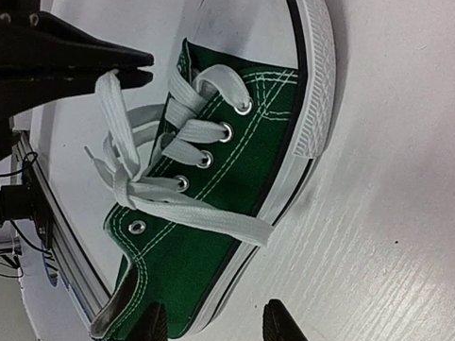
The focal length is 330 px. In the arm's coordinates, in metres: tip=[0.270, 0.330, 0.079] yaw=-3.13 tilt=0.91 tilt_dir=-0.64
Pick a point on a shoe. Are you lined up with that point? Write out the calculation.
Shoe: at (238, 133)
Spot straight below the gripper: (335, 254)
Gap right in the image ≈ -0.032 m
Gap up in the image ≈ 0.060 m
Image right, in the arm's axes = (cos(yaw), sin(yaw)) = (cos(-3.13), sin(-3.13)) = (-1.000, -0.012)
Image up, in the arm's axes = (-sin(yaw), cos(yaw)) = (0.012, -1.000)
Move = gap right · image right + gap up · image up = -0.032 · (-1.000, -0.012) + 0.060 · (0.012, -1.000) = (0.033, -0.060) m
Goal = tip + move = (0.270, 0.330) + (0.033, -0.060) = (0.303, 0.270) m
Length of the move = √(0.033² + (-0.060)²) = 0.068 m
Lined up (within 0.02 m)? 0.068 ≥ 0.02, so no
